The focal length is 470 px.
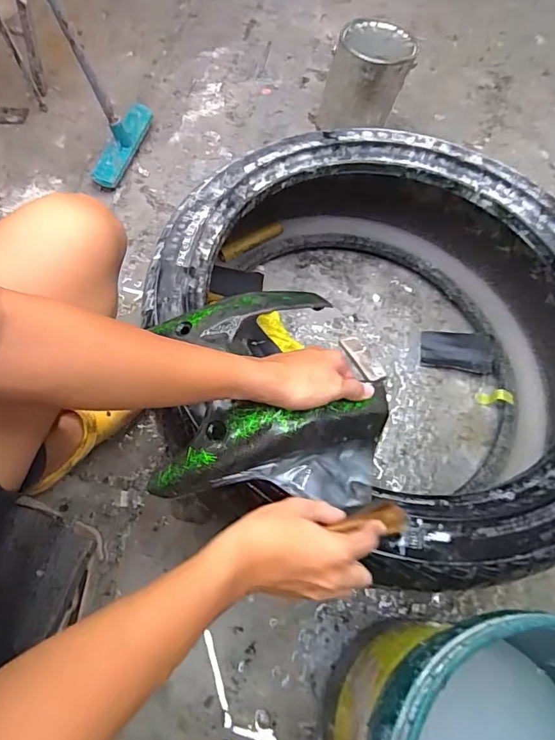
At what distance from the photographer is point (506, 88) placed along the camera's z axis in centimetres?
131.7

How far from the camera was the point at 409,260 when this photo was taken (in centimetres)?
97.6

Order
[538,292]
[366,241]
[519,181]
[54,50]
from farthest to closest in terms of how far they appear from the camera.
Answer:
[54,50] > [366,241] > [538,292] > [519,181]

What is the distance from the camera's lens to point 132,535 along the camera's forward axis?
70.4cm

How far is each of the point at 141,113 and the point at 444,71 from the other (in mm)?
873

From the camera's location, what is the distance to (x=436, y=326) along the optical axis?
0.968 m

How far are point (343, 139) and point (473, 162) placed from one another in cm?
20.4

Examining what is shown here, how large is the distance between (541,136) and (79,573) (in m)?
1.400

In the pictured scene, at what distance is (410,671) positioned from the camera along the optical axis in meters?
0.453

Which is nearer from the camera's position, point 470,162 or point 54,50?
point 470,162

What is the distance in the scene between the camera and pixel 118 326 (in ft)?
1.103

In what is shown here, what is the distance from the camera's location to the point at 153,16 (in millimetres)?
1262

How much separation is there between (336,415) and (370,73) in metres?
0.836

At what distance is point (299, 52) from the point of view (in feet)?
4.166

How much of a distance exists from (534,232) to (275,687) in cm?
74.9

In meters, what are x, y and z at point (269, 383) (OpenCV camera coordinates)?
(-0.013, 0.008, 0.413)

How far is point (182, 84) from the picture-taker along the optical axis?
111.6 centimetres

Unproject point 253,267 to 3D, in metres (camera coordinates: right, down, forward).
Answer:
(-0.058, -0.207, 0.898)

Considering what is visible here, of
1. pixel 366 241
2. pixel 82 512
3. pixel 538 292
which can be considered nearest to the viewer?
pixel 82 512

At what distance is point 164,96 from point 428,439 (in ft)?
3.302

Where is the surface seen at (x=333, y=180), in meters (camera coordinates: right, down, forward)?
(0.098, -0.385, 0.939)

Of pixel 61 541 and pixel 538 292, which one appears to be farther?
pixel 538 292

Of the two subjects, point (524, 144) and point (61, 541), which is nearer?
point (61, 541)
